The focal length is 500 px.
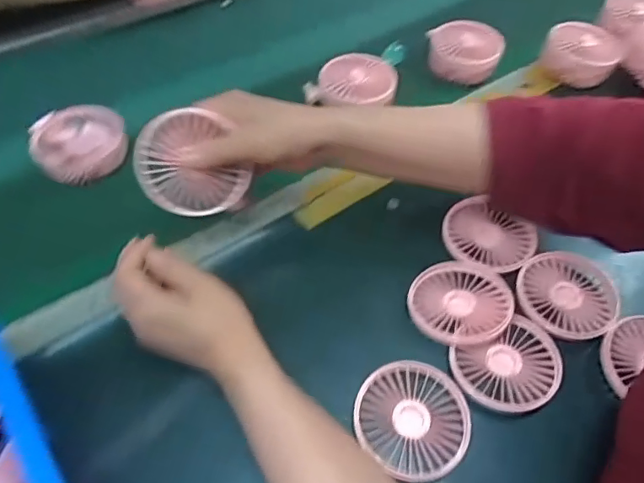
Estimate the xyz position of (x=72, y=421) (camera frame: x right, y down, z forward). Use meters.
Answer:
(-0.184, 0.133, 0.370)

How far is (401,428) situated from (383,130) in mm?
238

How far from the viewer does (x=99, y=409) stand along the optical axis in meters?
0.38

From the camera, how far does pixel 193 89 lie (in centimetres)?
70.3

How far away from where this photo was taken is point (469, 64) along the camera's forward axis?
62.5cm

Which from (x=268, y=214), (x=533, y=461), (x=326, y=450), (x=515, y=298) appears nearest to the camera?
(x=326, y=450)

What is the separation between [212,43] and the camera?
28.95 inches

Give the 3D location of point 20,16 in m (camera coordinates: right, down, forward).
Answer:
(-0.414, -0.308, 0.714)

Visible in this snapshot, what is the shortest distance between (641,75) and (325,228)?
0.44 m

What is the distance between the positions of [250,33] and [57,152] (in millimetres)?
351

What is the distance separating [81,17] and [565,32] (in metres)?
0.65

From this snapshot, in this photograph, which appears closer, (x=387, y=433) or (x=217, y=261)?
(x=387, y=433)

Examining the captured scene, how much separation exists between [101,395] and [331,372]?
0.18m

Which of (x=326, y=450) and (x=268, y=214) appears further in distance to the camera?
(x=268, y=214)

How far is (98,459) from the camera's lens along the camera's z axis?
36.6 cm

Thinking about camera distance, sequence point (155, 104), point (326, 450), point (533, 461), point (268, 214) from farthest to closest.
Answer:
point (155, 104) → point (268, 214) → point (533, 461) → point (326, 450)

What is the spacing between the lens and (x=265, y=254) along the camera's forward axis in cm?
48.2

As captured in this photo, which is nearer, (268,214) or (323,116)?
(323,116)

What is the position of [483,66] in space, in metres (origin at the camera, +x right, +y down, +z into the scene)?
(0.201, -0.217, 0.624)

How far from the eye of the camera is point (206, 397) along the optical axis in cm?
41.7

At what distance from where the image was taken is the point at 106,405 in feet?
1.26

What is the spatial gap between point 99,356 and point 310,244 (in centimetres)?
21.0

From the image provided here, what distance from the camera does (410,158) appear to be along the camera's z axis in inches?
16.53
